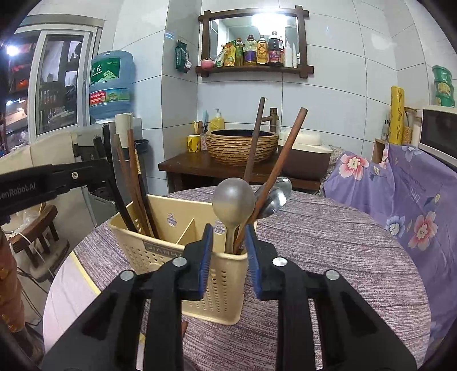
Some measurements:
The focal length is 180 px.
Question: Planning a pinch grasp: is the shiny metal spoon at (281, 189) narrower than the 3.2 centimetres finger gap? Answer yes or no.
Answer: yes

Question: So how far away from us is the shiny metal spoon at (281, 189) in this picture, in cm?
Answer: ~15 centimetres

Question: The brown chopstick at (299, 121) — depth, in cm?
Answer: ~13 centimetres

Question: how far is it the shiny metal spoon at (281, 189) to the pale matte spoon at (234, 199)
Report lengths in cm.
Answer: ~5 centimetres

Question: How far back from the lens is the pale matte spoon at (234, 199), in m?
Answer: ~0.14 metres

